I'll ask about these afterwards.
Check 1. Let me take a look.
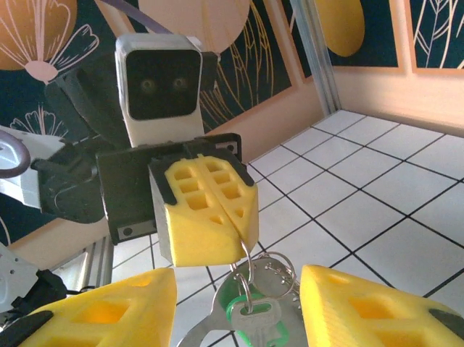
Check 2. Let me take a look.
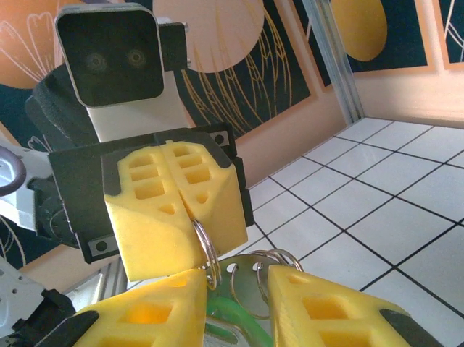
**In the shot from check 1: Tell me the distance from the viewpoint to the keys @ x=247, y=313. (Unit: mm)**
133

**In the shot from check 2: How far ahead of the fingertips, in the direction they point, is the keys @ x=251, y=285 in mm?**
10

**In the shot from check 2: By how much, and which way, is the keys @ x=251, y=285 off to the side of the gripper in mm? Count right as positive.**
5

